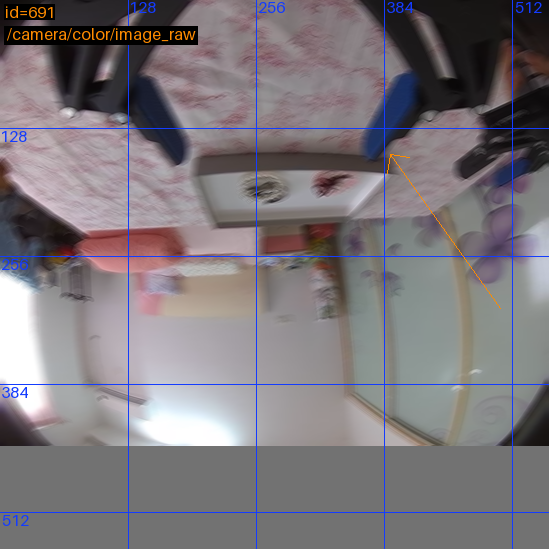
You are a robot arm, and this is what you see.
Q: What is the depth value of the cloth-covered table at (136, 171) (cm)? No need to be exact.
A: 28 cm
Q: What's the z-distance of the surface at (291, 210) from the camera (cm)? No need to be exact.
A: 48 cm
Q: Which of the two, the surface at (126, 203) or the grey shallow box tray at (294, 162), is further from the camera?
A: The surface at (126, 203)
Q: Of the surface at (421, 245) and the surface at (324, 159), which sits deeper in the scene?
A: The surface at (421, 245)
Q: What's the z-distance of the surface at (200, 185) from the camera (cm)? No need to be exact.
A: 32 cm
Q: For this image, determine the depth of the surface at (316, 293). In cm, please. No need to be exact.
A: 215 cm
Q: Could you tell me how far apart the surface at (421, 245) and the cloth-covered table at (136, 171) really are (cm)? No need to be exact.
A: 142 cm
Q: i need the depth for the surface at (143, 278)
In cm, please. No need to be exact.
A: 202 cm
